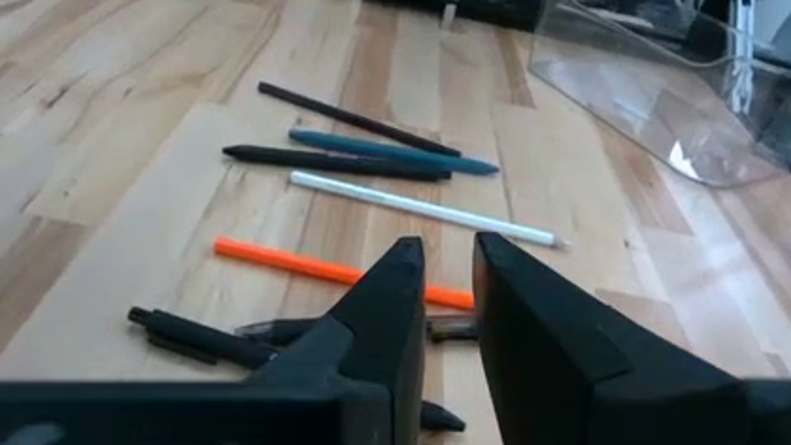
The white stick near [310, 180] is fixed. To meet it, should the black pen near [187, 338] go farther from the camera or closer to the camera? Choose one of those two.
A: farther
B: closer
A
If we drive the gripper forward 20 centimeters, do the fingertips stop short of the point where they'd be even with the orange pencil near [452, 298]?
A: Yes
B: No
B
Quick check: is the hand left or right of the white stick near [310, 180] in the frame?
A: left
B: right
B
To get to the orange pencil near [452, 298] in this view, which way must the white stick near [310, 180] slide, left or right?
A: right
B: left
A
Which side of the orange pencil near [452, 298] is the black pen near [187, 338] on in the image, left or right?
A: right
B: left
B
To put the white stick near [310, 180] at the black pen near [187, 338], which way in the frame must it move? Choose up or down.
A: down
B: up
A
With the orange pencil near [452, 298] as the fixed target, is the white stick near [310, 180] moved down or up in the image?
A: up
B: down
B
